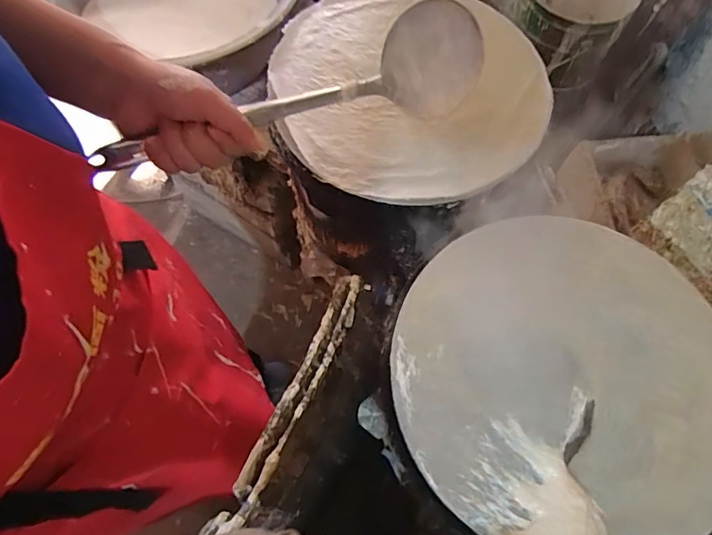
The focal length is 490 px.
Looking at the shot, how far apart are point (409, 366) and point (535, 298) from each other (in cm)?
16.4

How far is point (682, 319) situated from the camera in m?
0.55

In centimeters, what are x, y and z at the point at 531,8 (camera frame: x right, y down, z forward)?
(46.1, -67.5, 128.7)

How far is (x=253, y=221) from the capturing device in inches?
52.39

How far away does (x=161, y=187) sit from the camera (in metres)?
1.66

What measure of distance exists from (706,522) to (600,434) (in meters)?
0.12

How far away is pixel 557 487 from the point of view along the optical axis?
46.2cm

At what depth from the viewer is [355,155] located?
641 millimetres

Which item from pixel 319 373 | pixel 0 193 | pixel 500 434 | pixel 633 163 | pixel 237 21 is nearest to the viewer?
pixel 0 193

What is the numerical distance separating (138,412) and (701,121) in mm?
1634

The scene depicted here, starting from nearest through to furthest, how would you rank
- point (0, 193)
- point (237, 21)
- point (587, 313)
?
point (0, 193) → point (587, 313) → point (237, 21)

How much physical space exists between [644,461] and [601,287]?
190 mm

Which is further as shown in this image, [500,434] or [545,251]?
[545,251]

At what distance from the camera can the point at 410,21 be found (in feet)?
1.45

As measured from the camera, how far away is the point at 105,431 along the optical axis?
17.53 inches

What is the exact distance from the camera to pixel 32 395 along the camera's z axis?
0.26m

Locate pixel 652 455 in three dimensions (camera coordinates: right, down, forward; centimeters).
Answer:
(30.1, 19.1, 48.0)

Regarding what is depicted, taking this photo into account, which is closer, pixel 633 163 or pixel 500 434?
pixel 500 434

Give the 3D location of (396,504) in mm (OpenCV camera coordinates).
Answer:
(96, 555, 1131)

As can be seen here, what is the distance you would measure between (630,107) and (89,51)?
1.68 metres

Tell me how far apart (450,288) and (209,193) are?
99.4 centimetres

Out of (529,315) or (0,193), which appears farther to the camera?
(529,315)

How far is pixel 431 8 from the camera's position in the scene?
42.8 centimetres
